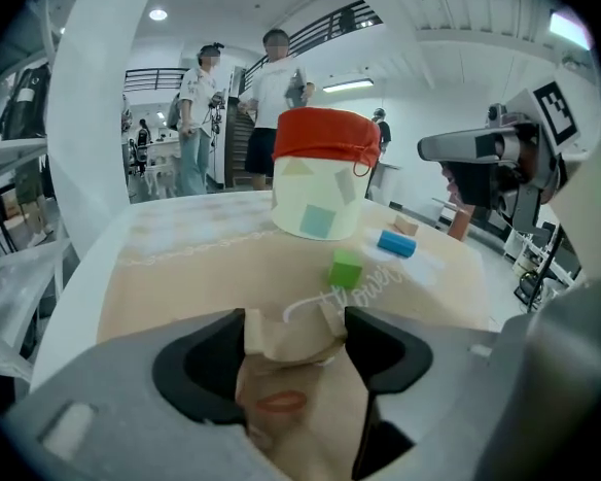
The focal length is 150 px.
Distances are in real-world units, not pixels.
Going straight from the spot at 233,345 to the spot at 215,182 covers 112.8 inches.
Going straight from the spot at 204,259 to the pale wooden block located at 289,336 covers 5.5 inches.
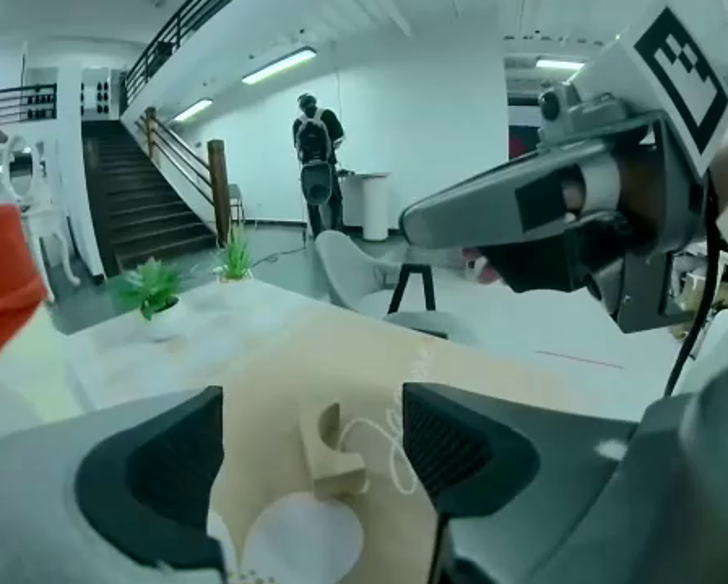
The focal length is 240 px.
Going straight from the spot at 268,244 to the spot at 424,51 covers 111.4 inches.
Going straight from the spot at 241,215 to the spot at 325,373 covers 175.7 inches.
